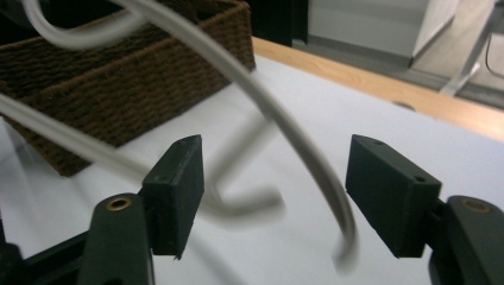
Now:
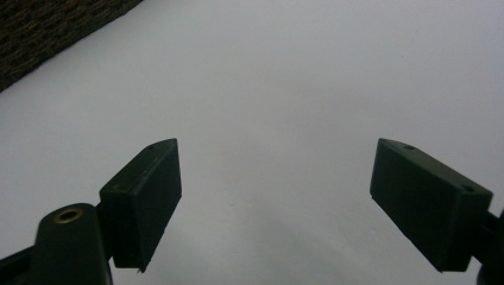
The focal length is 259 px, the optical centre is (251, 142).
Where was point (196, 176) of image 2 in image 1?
[231, 258]
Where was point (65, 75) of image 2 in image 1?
[132, 161]
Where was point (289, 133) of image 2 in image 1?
[305, 229]
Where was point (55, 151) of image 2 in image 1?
hidden
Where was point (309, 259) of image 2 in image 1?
out of view
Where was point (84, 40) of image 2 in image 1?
[149, 133]
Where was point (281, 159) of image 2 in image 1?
[298, 251]
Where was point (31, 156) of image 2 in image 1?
hidden
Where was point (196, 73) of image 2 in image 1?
[234, 170]
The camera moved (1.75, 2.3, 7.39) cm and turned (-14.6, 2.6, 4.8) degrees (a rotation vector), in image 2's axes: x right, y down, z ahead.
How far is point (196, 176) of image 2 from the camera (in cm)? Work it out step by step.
Match in image 1: (231, 258)
Lens distortion: small
Without the rotation = (231, 258) rotated by (14.6, -2.6, -4.8) degrees = (227, 187)
Shift in x = 227 − 196 = 31 px
Pixels from centre = 227 − 251 = -24 px
Depth = (focal length × move right − pixels from centre × move ahead) ÷ shift = (259 × 1.75 − (-24) × 7.39) ÷ 31 = (453.25 − (-177.36)) ÷ 31 = 630.61 ÷ 31 = 20.3 cm
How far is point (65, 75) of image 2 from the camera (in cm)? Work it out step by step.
Match in image 1: (132, 161)
Lens distortion: small
Without the rotation = (132, 161) rotated by (14.6, -2.6, -4.8) degrees = (116, 105)
Shift in x = 116 − 65 = 51 px
Pixels from centre = 116 − 251 = -135 px
Depth = (focal length × move right − pixels from centre × move ahead) ÷ shift = (259 × 1.75 − (-135) × 7.39) ÷ 51 = (453.25 − (-997.65)) ÷ 51 = 1450.9 ÷ 51 = 28.4 cm
